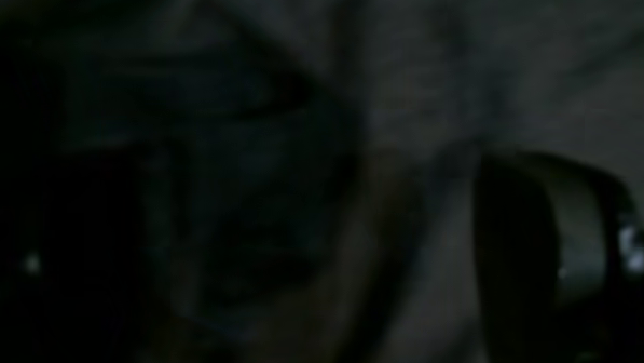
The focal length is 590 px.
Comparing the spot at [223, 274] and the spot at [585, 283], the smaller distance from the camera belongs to the spot at [585, 283].
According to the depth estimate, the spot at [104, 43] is 11.0 cm from the camera.
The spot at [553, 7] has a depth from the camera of 13.7 cm.
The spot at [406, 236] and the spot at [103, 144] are 7.4 cm apart.
